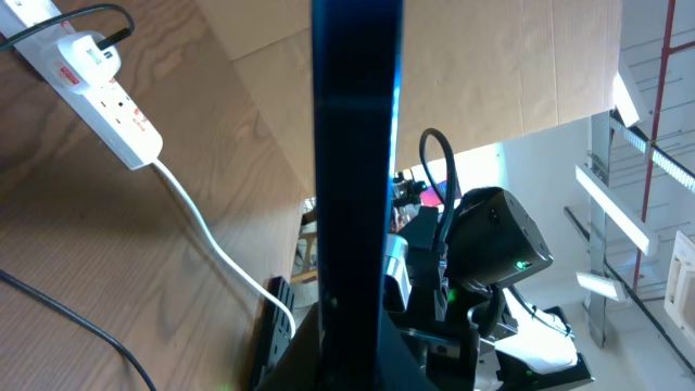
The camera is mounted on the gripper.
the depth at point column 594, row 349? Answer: 413.6 cm from the camera.
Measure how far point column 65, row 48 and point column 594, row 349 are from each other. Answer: 532.2 cm
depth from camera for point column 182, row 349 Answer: 42.6 cm, roughly.
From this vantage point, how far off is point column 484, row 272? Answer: That's 24.0 cm.
